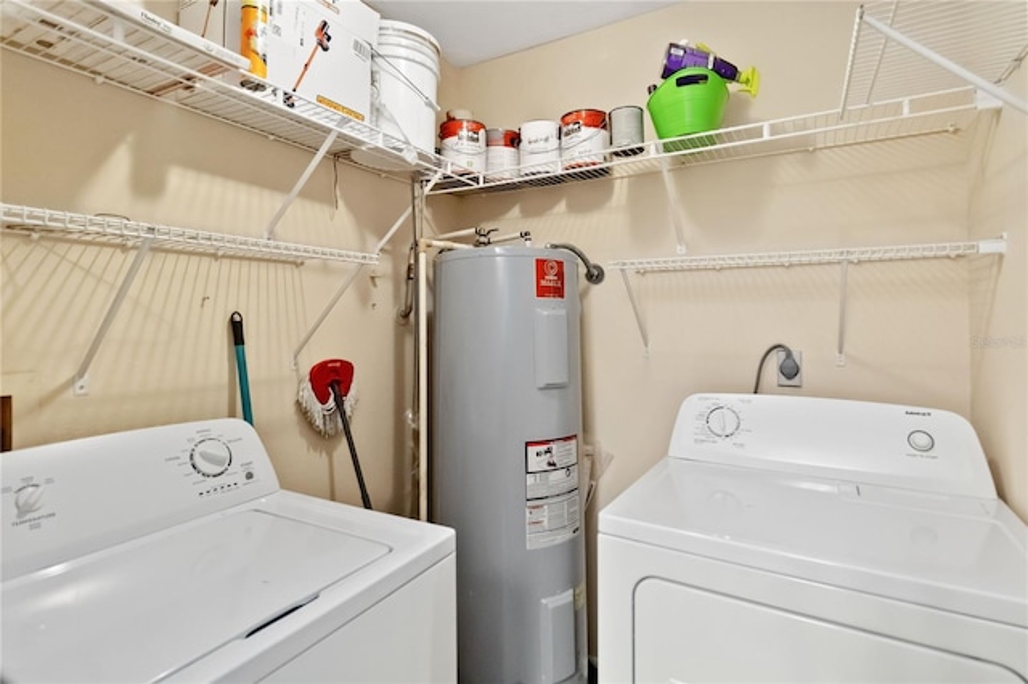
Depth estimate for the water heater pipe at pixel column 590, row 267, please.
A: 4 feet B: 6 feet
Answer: B
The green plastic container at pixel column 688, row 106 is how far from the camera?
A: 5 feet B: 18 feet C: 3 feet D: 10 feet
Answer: A
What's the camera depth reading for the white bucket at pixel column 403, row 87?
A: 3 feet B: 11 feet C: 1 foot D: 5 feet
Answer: D
